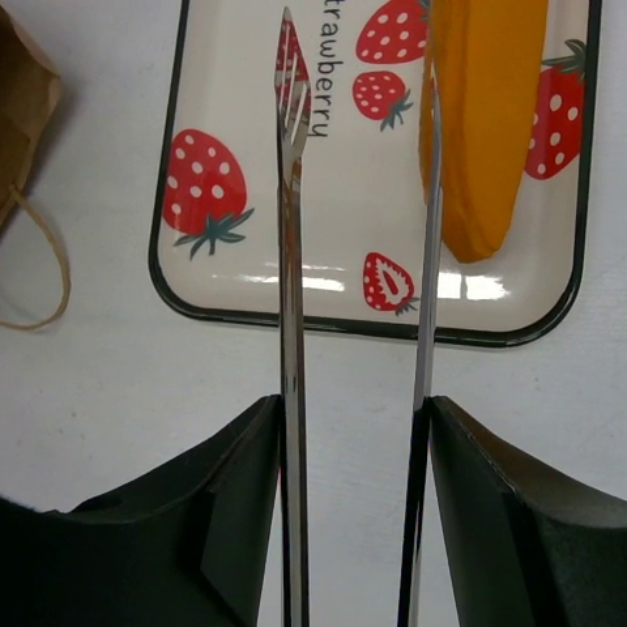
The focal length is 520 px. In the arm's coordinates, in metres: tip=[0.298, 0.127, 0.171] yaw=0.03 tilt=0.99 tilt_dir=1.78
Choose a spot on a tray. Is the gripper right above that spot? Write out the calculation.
Tray: pixel (179, 281)
Going straight down, the gripper lands at: (424, 376)
Offset right in the image: about -0.161 m
Offset up in the image: about 0.061 m
Image right, in the arm's axes = (cos(yaw), sin(yaw)) = (cos(0.03), sin(0.03)) = (1.000, 0.030)
Image up, in the arm's axes = (-sin(yaw), cos(yaw)) = (-0.030, 1.000)
Move = offset right * image right + offset up * image up = -0.161 * (1.000, 0.030) + 0.061 * (-0.030, 1.000) = (-0.163, 0.056) m
New position = tip + move = (0.298, 0.127) + (-0.163, 0.056) = (0.135, 0.183) m
Length of the move = sqrt((-0.163)^2 + 0.056^2) = 0.172 m
Lined up (within 0.02 m)? 0.172 >= 0.02, so no
